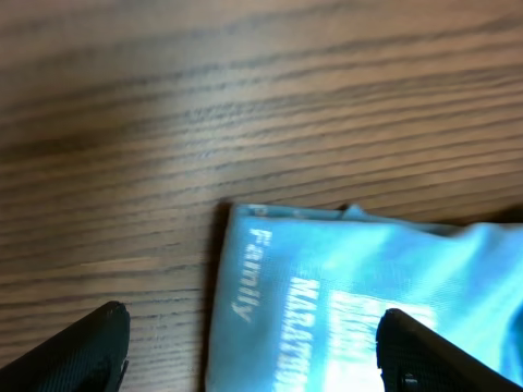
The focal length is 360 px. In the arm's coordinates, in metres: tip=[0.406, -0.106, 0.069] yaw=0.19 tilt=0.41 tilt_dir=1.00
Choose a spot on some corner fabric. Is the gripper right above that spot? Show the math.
Corner fabric: pixel (493, 282)
Where the gripper would land: (206, 241)
Gap right in the picture ~ 0.146 m
Gap up in the picture ~ -0.025 m
Picture right, in the arm's axes = (cos(yaw), sin(yaw)) = (cos(0.19), sin(0.19)) = (0.982, 0.189)
Picture up, in the arm's axes = (-sin(yaw), cos(yaw)) = (-0.189, 0.982)
Move = gap right * picture right + gap up * picture up = 0.146 * (0.982, 0.189) + (-0.025) * (-0.189, 0.982) = (0.148, 0.003) m
Target = tip + move = (0.406, -0.106) + (0.148, 0.003) = (0.554, -0.103) m
Distance to move = sqrt(0.148**2 + 0.003**2) = 0.148 m
Lined up (within 0.02 m)? 0.148 >= 0.02, so no
